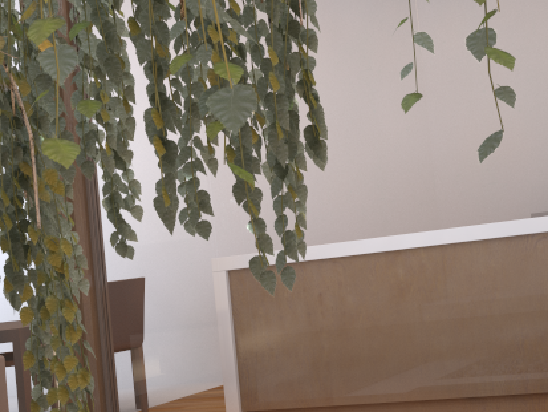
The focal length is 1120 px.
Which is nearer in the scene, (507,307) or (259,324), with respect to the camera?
(507,307)

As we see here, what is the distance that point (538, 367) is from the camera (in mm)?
3674

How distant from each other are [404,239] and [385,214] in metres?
0.12

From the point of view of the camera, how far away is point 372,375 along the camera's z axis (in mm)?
3996

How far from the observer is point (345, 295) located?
13.3ft

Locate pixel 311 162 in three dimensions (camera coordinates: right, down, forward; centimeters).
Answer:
(14, -16, 411)

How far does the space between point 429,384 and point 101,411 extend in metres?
1.40

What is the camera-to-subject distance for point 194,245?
438 cm

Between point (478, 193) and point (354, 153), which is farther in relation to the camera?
point (354, 153)

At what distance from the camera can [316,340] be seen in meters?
4.11

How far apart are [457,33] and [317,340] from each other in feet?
3.98

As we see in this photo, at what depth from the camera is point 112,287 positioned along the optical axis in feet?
15.1

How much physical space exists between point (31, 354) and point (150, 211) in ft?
10.2

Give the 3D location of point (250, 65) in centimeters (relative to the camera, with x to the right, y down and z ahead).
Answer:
(-9, -53, 424)

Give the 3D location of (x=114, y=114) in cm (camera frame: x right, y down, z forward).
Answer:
(-22, -13, 163)

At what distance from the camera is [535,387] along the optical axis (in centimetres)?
368

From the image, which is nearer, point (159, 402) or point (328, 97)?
point (328, 97)

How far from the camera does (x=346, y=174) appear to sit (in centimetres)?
404

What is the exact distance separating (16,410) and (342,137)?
5.05ft

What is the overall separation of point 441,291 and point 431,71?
2.53 ft

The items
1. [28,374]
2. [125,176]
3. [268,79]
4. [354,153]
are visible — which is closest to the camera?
[268,79]

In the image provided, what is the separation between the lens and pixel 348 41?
4.02 metres

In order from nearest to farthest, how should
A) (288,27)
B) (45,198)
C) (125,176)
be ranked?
(288,27) < (45,198) < (125,176)
